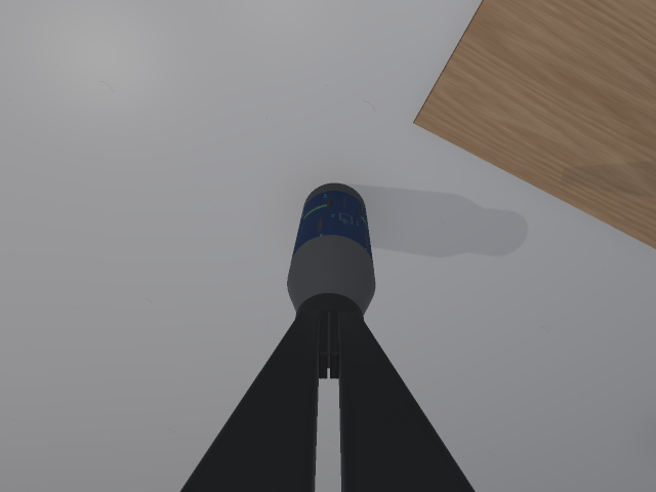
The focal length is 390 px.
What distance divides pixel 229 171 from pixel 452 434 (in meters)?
0.321

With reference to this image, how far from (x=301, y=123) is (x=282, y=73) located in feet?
0.101

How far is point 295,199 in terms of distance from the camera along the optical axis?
271 millimetres

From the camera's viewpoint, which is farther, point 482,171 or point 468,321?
point 468,321

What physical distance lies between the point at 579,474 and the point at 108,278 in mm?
490

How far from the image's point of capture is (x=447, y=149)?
251 millimetres

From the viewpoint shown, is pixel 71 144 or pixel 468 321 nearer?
pixel 71 144

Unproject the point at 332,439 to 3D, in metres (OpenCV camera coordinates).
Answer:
(0.005, 0.193, 0.391)

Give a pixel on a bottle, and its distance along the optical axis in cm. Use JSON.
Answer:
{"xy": [332, 254], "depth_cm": 18.1}

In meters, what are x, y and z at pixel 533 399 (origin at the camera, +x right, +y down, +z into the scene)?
(0.186, 0.139, 0.355)

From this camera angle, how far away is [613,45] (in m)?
0.218

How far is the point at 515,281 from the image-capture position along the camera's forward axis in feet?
0.974

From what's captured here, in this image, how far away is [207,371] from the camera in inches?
13.88

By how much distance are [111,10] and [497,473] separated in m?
0.510

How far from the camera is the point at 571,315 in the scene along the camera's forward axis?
310mm

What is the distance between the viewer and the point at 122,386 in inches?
14.39

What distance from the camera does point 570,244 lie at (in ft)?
0.921
